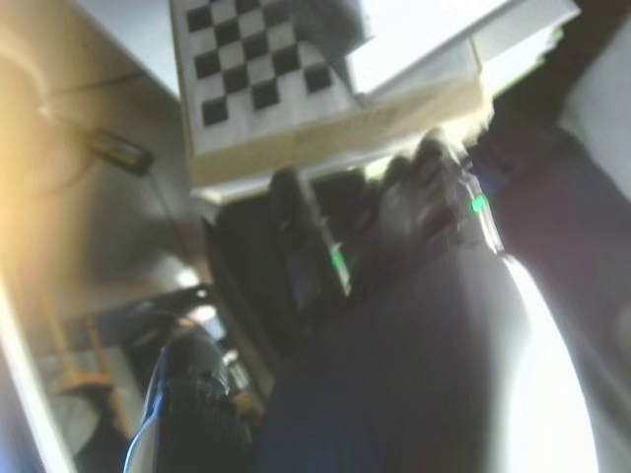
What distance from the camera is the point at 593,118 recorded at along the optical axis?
12.96 inches

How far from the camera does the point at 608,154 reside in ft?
1.104
